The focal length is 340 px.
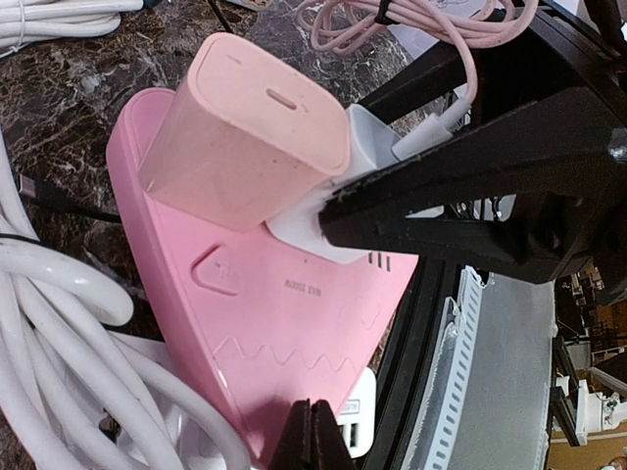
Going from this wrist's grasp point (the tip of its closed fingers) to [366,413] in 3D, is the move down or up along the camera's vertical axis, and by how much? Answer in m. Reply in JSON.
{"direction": "down", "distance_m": 0.036}

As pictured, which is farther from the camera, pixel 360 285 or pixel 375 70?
pixel 375 70

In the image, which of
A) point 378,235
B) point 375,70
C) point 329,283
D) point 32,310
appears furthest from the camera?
point 375,70

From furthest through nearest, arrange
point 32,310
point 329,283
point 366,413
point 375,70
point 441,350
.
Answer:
point 375,70
point 441,350
point 366,413
point 329,283
point 32,310

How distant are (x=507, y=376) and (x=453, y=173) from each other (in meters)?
0.404

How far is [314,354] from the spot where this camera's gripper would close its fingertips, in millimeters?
21

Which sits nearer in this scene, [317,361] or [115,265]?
[317,361]

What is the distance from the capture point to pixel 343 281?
125 mm

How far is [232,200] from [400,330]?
0.191m

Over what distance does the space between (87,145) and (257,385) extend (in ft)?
0.430

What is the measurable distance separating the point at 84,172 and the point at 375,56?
1.132 ft

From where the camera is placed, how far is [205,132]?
2.49 inches

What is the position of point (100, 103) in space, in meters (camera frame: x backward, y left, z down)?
(-0.141, 0.105, -0.068)

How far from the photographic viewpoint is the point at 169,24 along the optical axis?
0.594 feet

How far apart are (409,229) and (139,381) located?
0.085m

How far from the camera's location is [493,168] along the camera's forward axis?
6.2 cm

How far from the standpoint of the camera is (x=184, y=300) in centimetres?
8.4

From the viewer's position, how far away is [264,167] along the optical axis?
0.073m

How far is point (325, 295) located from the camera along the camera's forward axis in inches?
4.64

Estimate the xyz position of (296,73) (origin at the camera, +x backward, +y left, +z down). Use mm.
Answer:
(-76, 2, -40)

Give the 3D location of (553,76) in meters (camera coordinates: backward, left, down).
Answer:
(-0.067, -0.068, -0.044)

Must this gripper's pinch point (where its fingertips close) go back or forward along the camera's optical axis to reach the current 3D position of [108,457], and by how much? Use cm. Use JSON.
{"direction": "back", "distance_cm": 3.6}

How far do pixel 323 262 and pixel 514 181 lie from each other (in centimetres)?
7.4

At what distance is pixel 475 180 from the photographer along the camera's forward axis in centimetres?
6.6

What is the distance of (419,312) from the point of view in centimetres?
25.5

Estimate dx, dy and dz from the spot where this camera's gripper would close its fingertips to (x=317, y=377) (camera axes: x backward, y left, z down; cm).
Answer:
(-1.3, -0.2, -0.7)
